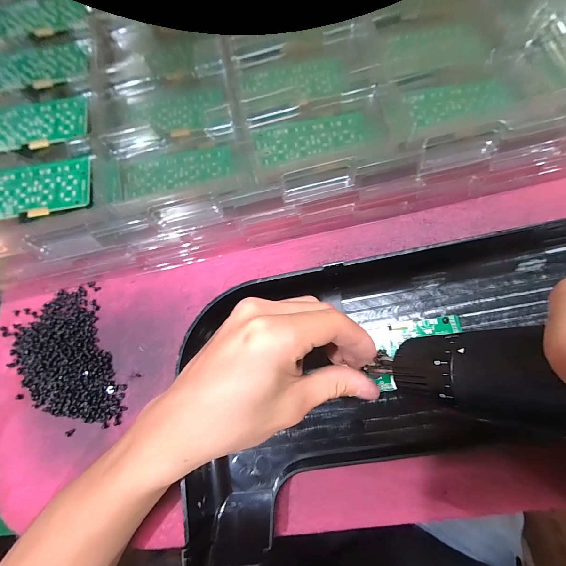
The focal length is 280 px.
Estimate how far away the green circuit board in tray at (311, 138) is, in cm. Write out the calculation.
Edge pixels: (255, 151), (367, 123)
Physical span ≈ 9.8 cm
Apparent span = √((367 − 255)² + (151 − 123)²) = 115 px
Depth = focal length × physical span ÷ apparent span = 280 × 9.8 ÷ 115 = 23.9 cm
